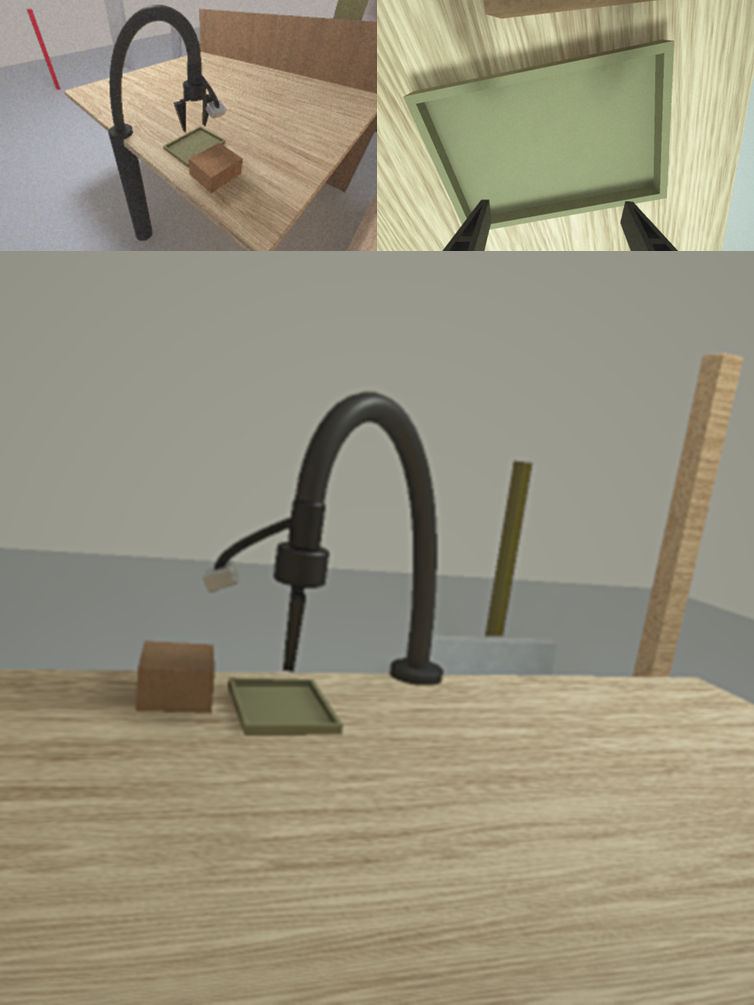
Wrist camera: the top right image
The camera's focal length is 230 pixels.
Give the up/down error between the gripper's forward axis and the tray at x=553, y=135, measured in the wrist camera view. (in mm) up: 12
